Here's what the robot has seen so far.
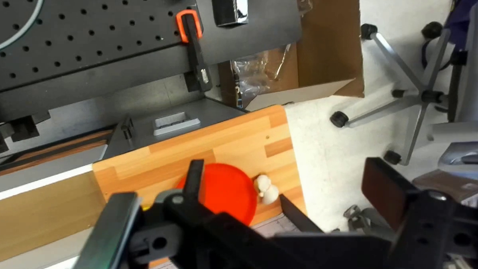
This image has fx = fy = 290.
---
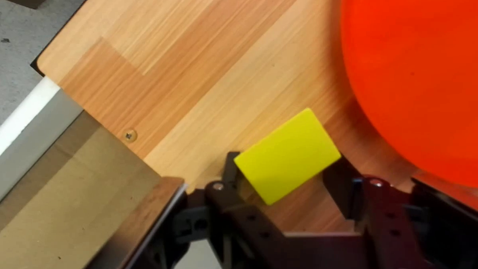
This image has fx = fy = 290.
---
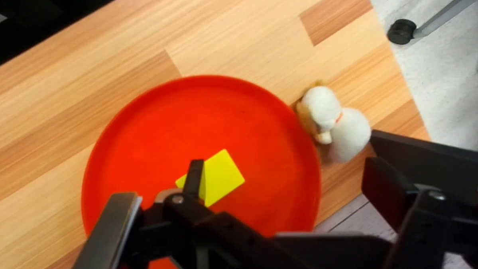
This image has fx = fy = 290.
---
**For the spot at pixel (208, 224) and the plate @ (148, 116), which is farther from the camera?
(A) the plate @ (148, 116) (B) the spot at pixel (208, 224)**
A

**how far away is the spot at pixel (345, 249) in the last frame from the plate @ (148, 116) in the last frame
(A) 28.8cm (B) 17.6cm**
B

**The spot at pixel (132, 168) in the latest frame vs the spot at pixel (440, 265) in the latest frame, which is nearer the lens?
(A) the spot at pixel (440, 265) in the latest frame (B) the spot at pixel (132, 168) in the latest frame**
A

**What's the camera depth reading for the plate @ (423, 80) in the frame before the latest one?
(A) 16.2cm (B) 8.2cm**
A

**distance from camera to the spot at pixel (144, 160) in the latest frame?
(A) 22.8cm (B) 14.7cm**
A

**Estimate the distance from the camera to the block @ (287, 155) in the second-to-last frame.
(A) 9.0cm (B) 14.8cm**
B

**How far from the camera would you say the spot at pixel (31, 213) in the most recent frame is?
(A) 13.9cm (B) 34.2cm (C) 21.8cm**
C

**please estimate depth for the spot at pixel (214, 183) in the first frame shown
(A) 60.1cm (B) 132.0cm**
A

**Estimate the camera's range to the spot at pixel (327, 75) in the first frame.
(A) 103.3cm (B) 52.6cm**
A

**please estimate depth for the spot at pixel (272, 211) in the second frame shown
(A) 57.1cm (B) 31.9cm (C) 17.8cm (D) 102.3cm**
C

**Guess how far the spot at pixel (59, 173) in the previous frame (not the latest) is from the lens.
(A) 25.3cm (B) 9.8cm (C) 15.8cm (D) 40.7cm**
A

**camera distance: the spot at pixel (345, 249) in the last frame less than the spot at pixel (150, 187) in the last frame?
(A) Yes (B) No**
A

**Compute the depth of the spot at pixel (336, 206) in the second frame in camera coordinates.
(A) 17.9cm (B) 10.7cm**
A

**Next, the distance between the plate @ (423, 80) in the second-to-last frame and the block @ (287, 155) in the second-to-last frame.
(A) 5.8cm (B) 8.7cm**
B

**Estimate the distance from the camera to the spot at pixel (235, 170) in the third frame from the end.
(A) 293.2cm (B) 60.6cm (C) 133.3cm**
B

